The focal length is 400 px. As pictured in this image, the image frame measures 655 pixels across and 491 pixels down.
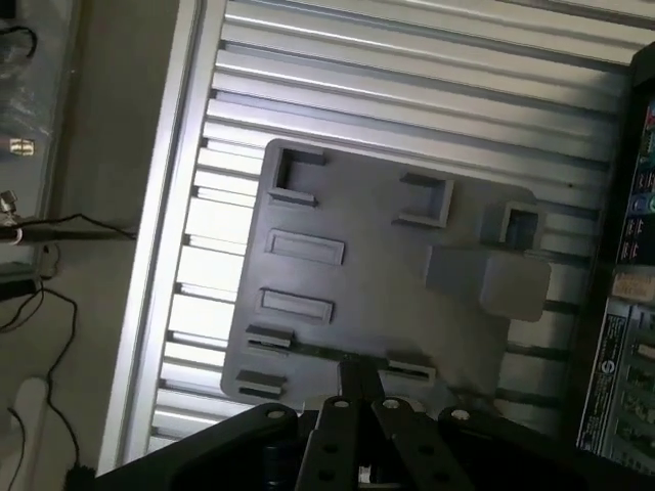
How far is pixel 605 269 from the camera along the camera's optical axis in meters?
0.31

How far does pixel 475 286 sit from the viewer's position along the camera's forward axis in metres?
0.19

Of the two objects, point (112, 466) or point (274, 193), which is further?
point (112, 466)

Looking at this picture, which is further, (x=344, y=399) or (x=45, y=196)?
(x=45, y=196)

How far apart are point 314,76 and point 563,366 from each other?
313 millimetres

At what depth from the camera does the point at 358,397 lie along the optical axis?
0.12 metres

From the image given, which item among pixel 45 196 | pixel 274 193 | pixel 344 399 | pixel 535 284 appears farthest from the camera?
pixel 45 196

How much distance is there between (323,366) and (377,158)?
0.557 feet

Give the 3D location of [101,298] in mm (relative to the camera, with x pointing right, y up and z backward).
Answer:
(-681, -145, -1211)

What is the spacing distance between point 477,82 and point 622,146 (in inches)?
4.75

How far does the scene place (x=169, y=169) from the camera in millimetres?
327

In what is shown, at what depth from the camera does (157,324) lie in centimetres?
32.6

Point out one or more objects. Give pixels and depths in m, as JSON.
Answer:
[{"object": "open computer case", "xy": [614, 337], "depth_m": 0.306}, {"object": "slatted aluminium table", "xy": [409, 61], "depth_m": 0.325}, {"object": "tall post", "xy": [487, 280], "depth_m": 0.183}, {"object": "grey fixture plate", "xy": [379, 266], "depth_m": 0.316}]

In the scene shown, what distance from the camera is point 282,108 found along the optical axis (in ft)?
1.07

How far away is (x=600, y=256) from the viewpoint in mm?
308

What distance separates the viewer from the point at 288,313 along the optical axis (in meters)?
0.31

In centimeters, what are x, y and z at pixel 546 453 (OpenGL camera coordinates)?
(4.6, -4.3, -8.4)

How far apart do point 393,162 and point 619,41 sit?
20.9 centimetres
